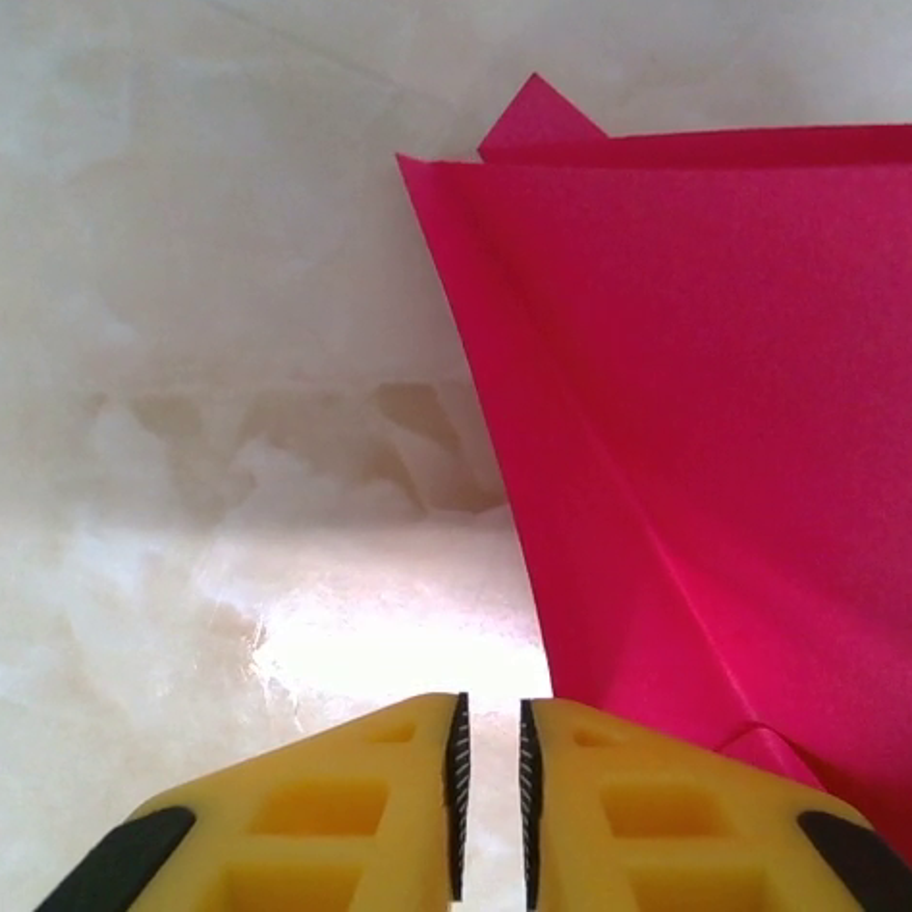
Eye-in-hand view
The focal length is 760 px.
Tell me how to nudge the arm so it's aiming right at the paper plane @ column 814, row 430. A rough figure will do. 5 cm to the right / 2 cm up
How far off is the paper plane @ column 814, row 430 from whoever took this picture? A rough figure will do. 12 cm
